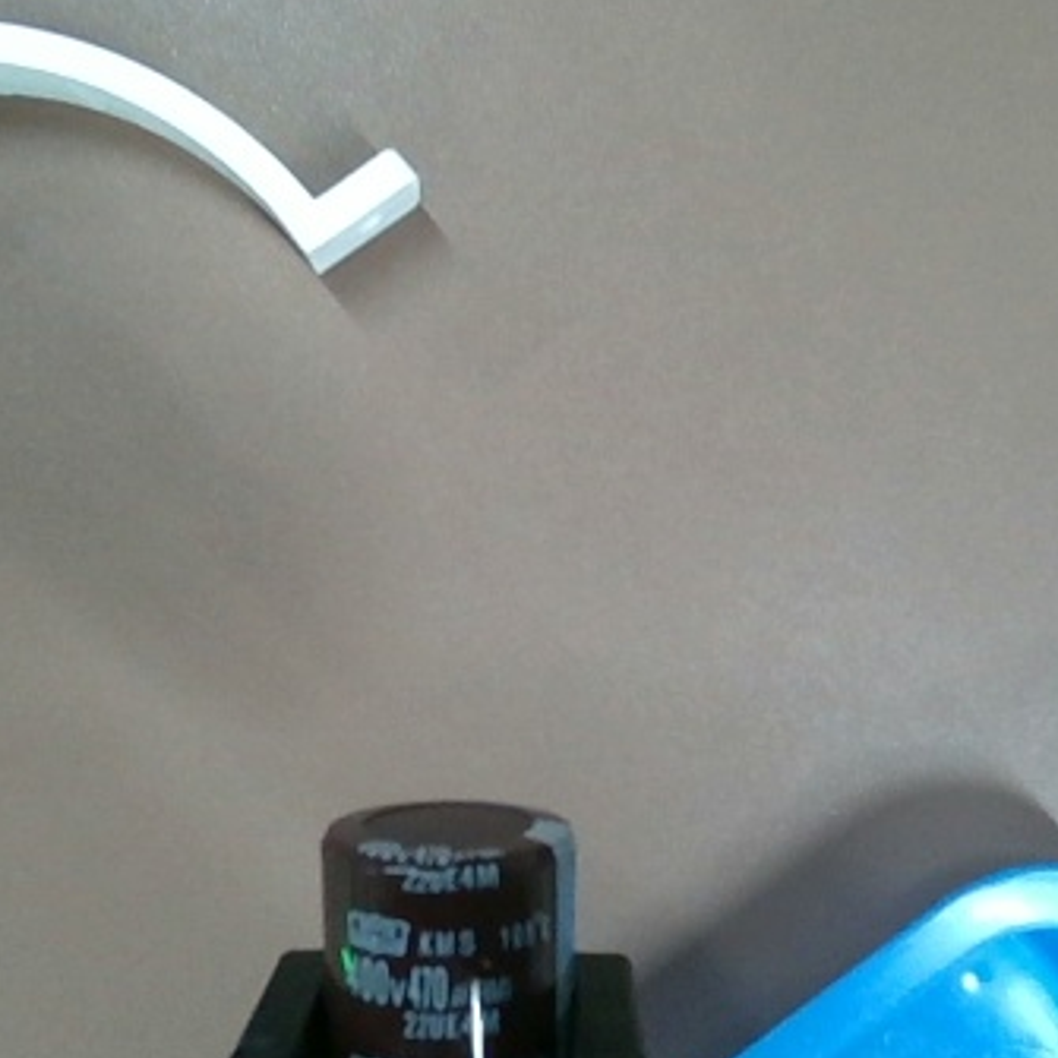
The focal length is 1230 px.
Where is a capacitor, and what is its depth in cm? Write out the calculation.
Pixel: (443, 892)
Opposite edges: (333, 1035), (566, 1035)
Span in the image = 566 - 333 = 233 px
Real span ~ 2.6 cm
Depth = focal length * real span / span in the image = 1230 * 2.6 / 233 = 13.7 cm
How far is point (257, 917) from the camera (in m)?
0.273
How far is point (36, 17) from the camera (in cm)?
24.0
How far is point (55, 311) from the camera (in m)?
0.249
